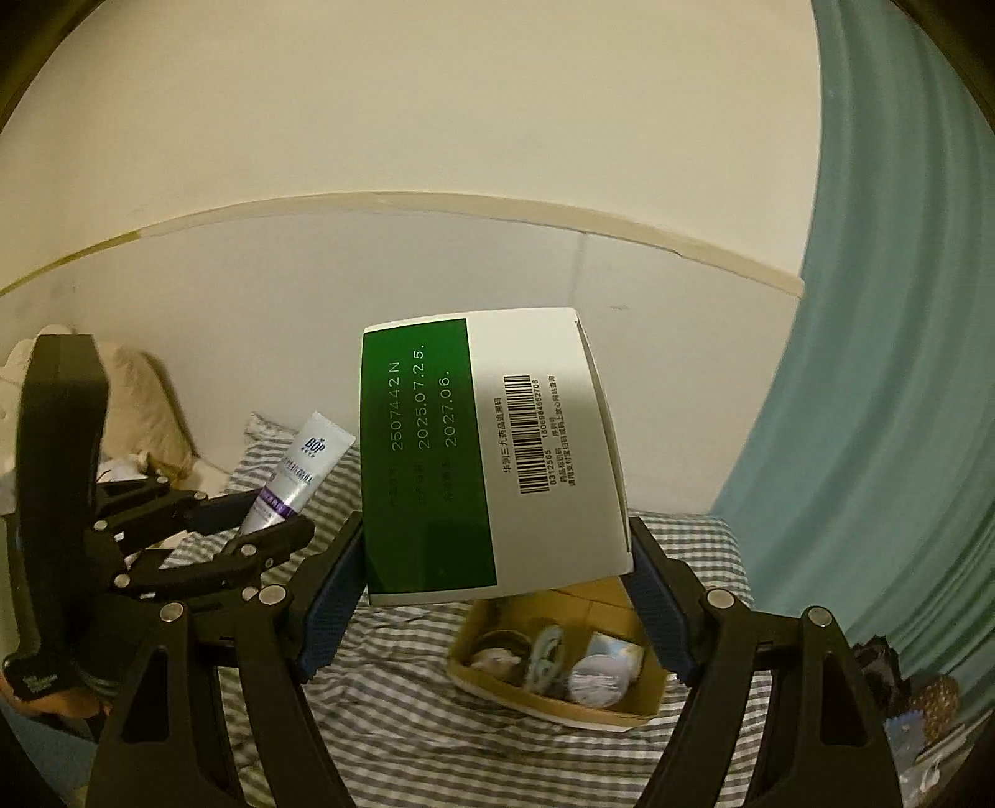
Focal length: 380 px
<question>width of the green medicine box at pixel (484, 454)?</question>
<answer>Approximately 7.2 centimetres.</answer>
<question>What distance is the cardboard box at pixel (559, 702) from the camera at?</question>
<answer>The cardboard box at pixel (559, 702) sits about 27.3 centimetres away.</answer>
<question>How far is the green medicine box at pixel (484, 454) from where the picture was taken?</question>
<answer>It's about 10.2 centimetres away.</answer>
